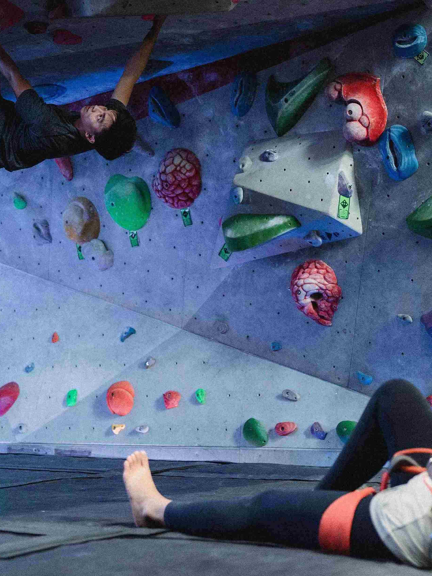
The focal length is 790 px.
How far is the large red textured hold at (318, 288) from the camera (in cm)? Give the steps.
Opposite edges: (317, 259), (317, 323)
Real size ≈ 33.1 cm
Size in the image = 323 - 259 = 64 px
Distance from the camera = focal length × real size / size in the image = 790 × 33.1 / 64 = 408.6 cm
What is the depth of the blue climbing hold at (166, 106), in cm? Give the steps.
Opposite edges: (150, 89), (178, 126)
Real size ≈ 26.6 cm
Size in the image = √((178 - 150)² + (126 - 89)²) = 46 px
Distance from the camera = focal length × real size / size in the image = 790 × 26.6 / 46 = 456.8 cm
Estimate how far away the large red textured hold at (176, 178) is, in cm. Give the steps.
Opposite edges: (179, 147), (179, 209)
Real size ≈ 35.0 cm
Size in the image = 209 - 147 = 62 px
Distance from the camera = focal length × real size / size in the image = 790 × 35.0 / 62 = 446.0 cm
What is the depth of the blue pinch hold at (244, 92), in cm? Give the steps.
Opposite edges: (246, 71), (239, 118)
Real size ≈ 25.0 cm
Size in the image = √((246 - 239)² + (118 - 71)²) = 48 px
Distance from the camera = focal length × real size / size in the image = 790 × 25.0 / 48 = 411.5 cm
